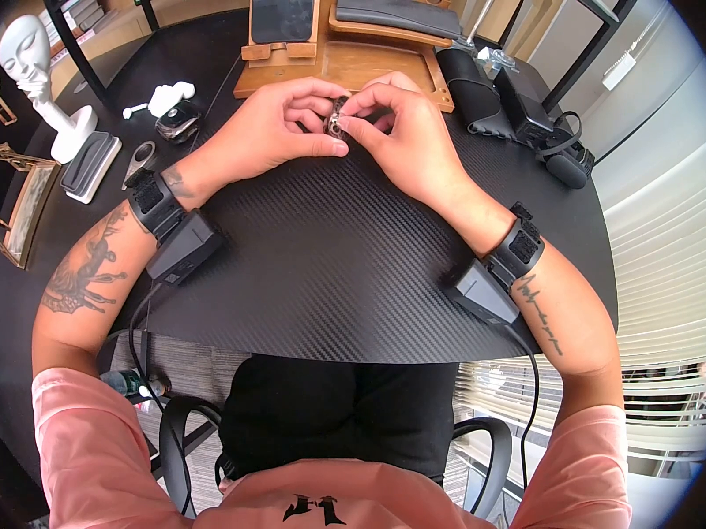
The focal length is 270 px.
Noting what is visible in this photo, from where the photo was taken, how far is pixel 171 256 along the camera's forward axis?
0.181m

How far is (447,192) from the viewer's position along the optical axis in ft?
0.655

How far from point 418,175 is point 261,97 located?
5.75 inches

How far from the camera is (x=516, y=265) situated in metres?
0.195

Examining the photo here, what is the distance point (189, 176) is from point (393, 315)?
215mm

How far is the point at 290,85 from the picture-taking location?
19.5 cm

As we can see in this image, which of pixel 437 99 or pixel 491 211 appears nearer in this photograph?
pixel 491 211

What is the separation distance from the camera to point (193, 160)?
0.604 feet

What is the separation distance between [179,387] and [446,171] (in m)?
1.119

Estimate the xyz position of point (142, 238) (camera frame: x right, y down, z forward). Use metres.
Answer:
(-0.176, -0.021, 0.177)

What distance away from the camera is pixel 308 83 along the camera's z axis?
203 millimetres

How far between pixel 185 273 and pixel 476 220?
0.802 feet

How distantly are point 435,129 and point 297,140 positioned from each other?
11.3 cm

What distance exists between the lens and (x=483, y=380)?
36.99 inches

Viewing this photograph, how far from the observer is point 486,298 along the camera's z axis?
200 millimetres

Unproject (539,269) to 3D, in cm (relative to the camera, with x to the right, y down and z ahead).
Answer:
(15.6, 0.5, 18.9)

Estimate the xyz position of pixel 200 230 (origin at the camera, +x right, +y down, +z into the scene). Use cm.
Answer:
(-11.7, -2.6, 18.4)

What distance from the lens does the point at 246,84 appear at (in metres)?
0.260

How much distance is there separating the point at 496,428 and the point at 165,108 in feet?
2.314
